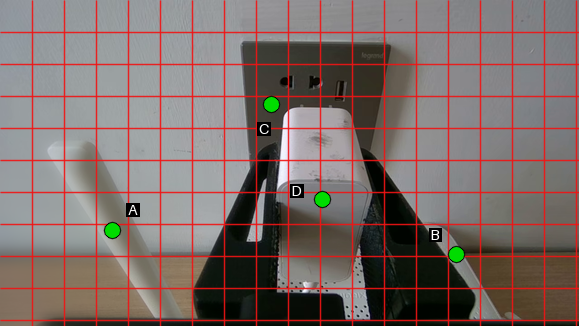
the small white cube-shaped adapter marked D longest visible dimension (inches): 3
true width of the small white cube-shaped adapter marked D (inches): 1
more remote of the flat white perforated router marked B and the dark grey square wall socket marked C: flat white perforated router
